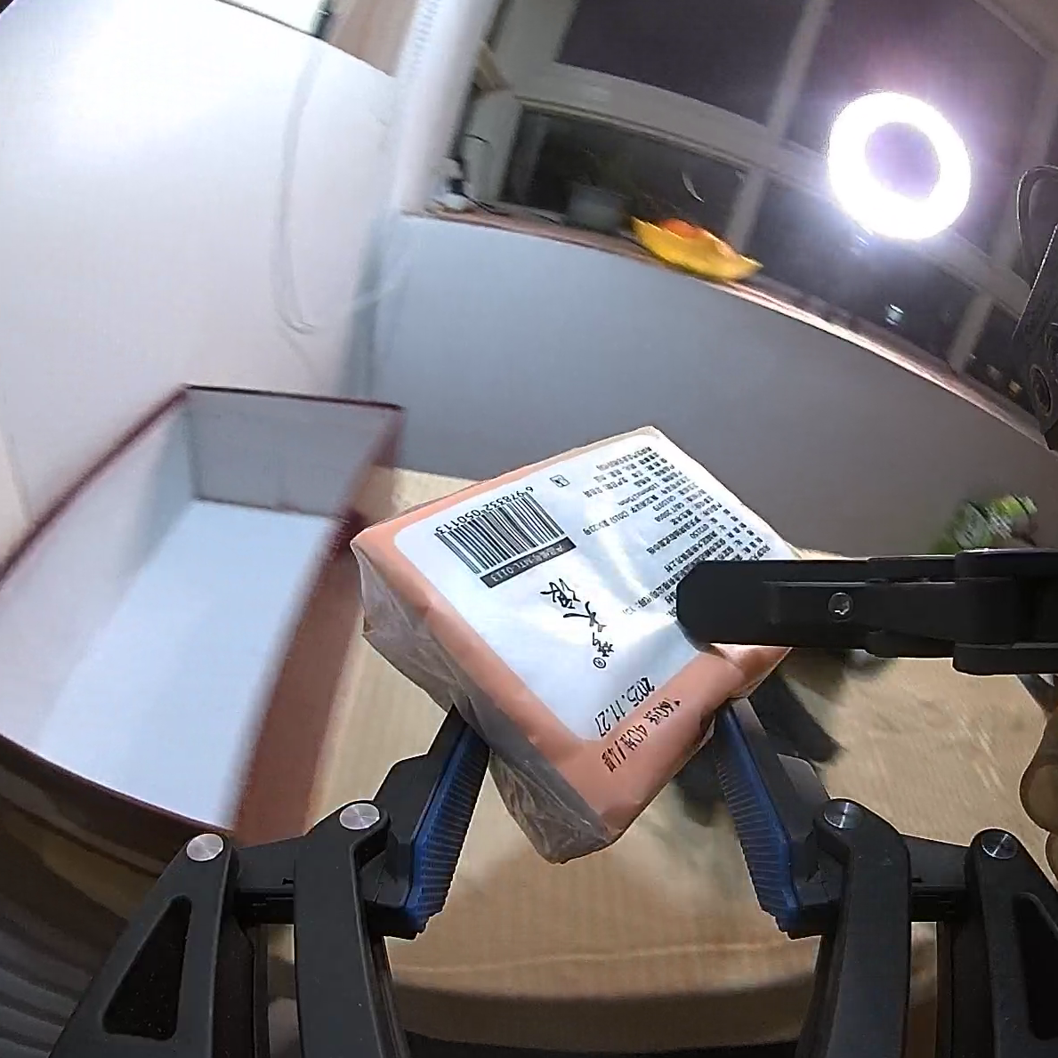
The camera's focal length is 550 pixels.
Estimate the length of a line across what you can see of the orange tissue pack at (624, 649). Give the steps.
True size ≈ 7.6 cm
Opposite edges: (488, 480), (700, 743)
Size in pixels = √((700 - 488)² + (743 - 480)²) = 338 px
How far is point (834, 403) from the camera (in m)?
0.825
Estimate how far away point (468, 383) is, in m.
0.769
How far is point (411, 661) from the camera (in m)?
0.114
